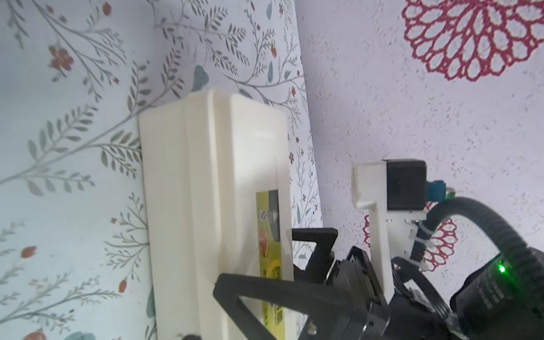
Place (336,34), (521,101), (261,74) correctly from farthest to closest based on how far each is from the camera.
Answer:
(336,34) > (521,101) > (261,74)

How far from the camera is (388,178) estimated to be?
17.1 centimetres

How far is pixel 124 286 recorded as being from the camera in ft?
0.614

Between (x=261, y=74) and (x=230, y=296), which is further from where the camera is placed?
(x=261, y=74)

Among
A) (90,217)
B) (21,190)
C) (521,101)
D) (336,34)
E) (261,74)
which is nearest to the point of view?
(21,190)

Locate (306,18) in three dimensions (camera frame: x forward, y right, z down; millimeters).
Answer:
(522, 66, -261)

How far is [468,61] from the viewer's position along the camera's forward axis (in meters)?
0.421

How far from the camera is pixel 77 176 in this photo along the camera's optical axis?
0.171m

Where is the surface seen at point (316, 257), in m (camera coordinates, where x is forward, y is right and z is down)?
(0.256, 0.043, 0.080)

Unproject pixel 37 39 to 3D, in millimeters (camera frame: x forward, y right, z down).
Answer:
(160, -125, -65)

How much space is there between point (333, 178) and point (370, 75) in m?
0.197

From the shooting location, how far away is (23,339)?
0.142 meters

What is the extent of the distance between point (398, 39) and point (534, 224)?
36.6cm

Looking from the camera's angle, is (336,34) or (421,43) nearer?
(421,43)

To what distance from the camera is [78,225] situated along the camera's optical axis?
169 mm

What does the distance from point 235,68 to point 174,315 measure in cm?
23.1

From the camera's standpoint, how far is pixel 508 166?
419 mm

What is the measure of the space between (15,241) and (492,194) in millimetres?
584

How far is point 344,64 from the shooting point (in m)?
0.509

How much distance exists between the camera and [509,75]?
0.400 m

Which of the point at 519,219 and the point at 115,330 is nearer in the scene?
the point at 115,330

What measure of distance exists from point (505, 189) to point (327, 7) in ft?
1.389
